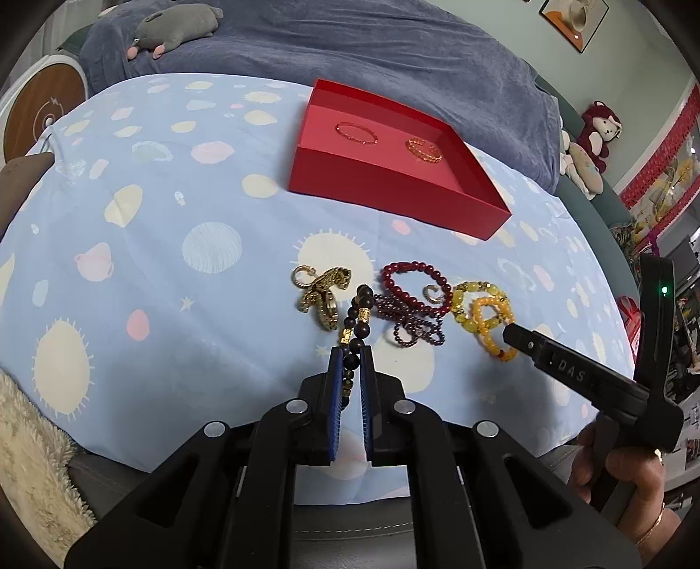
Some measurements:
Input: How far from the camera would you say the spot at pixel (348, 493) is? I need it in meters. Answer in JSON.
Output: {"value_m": 0.123}
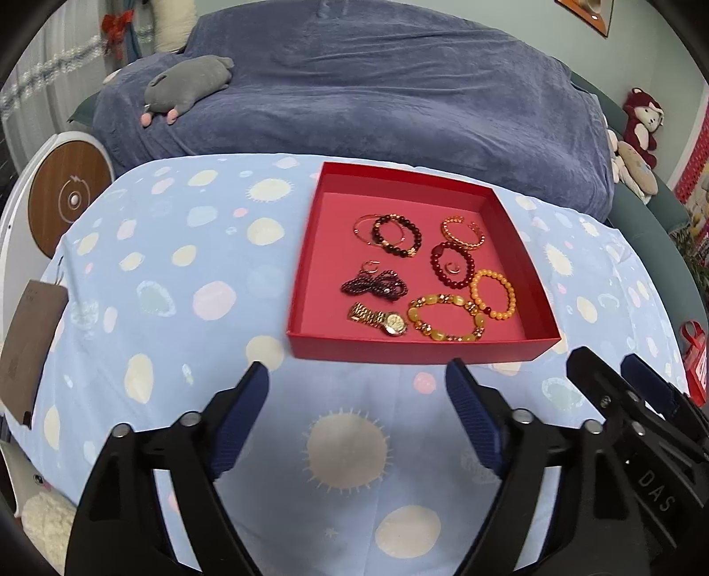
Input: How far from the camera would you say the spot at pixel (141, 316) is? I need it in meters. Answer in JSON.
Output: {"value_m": 0.223}
